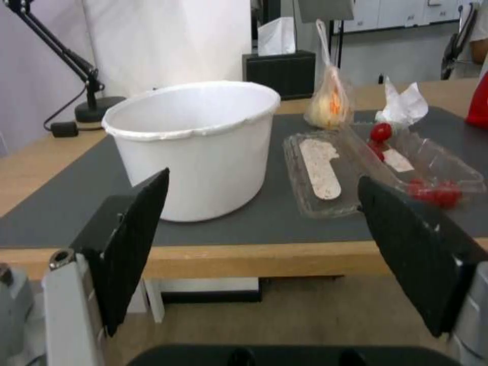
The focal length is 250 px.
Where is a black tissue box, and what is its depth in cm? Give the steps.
Pixel: (288, 74)
Endpoints: (243, 78), (314, 73)
Apparent size = sqrt((314 - 243)^2 + (78 - 73)^2) = 71 px
Actual size ≈ 20.2 cm
Depth = focal length * actual size / apparent size = 250 * 20.2 / 71 = 71.1 cm
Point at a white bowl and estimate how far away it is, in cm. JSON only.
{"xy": [202, 130], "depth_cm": 23.9}
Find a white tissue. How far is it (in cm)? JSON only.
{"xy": [407, 107], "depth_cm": 45.8}
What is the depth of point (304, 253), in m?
0.253
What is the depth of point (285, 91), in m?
0.705
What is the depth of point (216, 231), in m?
0.284
